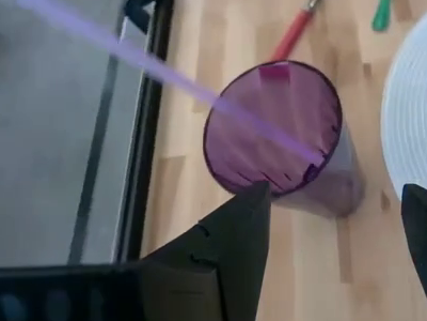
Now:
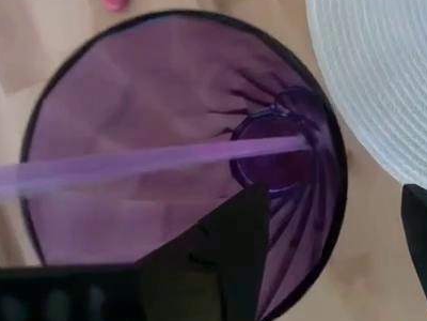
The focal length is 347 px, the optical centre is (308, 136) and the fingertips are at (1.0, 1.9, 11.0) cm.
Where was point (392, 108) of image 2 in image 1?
out of view
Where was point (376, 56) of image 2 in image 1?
[424, 140]
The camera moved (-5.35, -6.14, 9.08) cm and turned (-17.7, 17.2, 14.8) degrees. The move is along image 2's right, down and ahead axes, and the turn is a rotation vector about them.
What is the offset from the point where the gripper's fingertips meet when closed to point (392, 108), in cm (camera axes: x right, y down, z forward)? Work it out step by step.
In image 1: out of view, so can't triangulate
Depth by eye ≈ 24.1 cm
Right of the camera = (x − centre x) × depth ÷ focal length = (392 − 308) × 24.1 ÷ 347 = 5.8 cm
Down from the camera = (y − centre y) × depth ÷ focal length = (108 − 136) × 24.1 ÷ 347 = -1.9 cm
From the fingertips = (right, down, depth) − fingertips = (5.8, -1.9, 24.1) − (1.0, 1.9, 11.0) = (4.8, -3.8, 13.1) cm
If I closed now, would that point be between the fingertips? no
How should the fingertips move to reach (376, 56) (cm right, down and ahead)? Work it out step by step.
In image 1: (424, 140)
Lens distortion: small
Without the rotation = (424, 140) rotated by (17.7, -17.2, -14.8) degrees = (302, 16)
Parallax in x = 302 − 376 = -74 px
Pixels from centre = 302 − 308 = -6 px
Depth = (focal length × move right − pixels from centre × move ahead) ÷ parallax = (347 × (-5.35) − (-6) × 9.08) ÷ (-74) = (-1856.45 − (-54.48)) ÷ (-74) = -1801.97 ÷ (-74) = 24.4 cm
Right of the camera = (x − centre x) × depth ÷ focal length = (376 − 308) × 24.4 ÷ 347 = 4.8 cm
Down from the camera = (y − centre y) × depth ÷ focal length = (56 − 136) × 24.4 ÷ 347 = -5.6 cm
From the fingertips = (right, down, depth) − fingertips = (4.8, -5.6, 24.4) − (1.0, 1.9, 11.0) = (3.8, -7.5, 13.4) cm
If I closed now, would that point be between the fingertips? no
